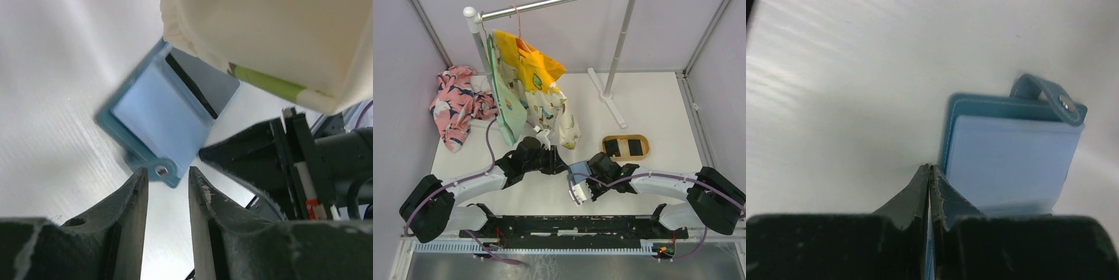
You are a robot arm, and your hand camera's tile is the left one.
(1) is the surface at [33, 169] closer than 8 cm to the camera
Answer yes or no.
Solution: No.
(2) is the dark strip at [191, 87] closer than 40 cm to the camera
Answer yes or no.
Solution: Yes.
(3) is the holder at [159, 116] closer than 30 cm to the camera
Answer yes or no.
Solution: Yes.
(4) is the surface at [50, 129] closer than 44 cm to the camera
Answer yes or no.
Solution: Yes.
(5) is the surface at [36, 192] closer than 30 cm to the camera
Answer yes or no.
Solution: Yes.
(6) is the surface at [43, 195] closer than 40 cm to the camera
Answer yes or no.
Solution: Yes.
